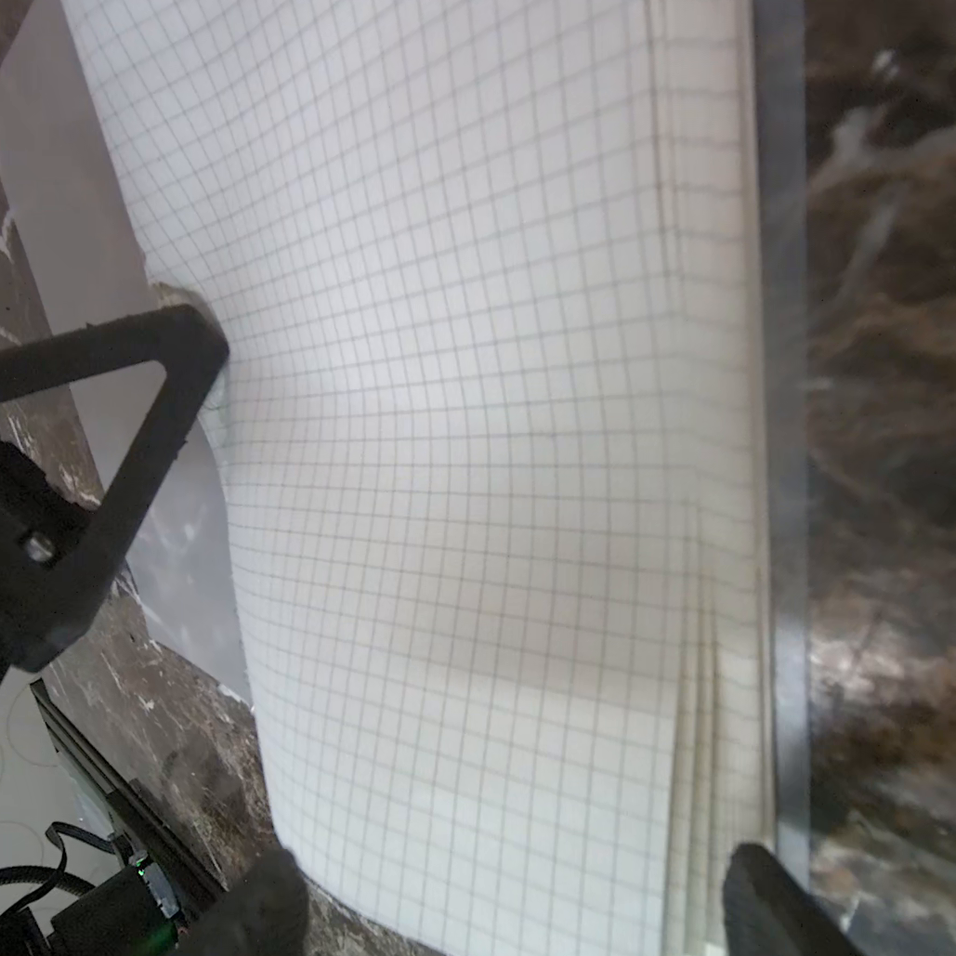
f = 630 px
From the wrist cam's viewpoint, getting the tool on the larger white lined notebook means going up.
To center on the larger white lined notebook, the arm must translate left.
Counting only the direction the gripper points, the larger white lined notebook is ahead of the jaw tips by 56 mm.
